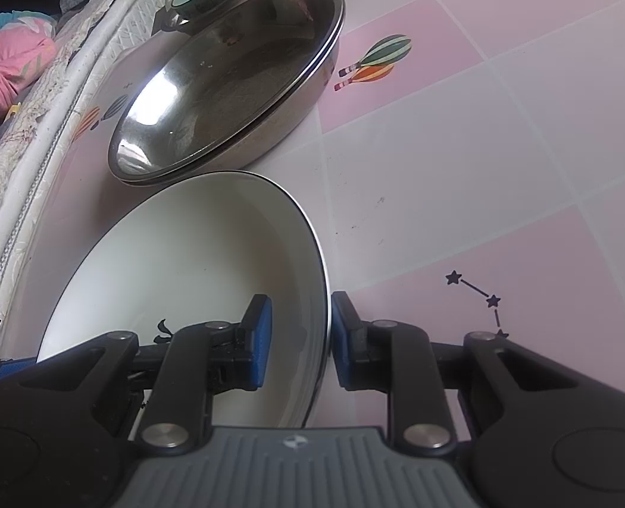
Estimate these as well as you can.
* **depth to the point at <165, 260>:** 213 mm
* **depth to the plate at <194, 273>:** 205 mm
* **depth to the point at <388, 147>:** 212 mm
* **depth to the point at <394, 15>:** 273 mm
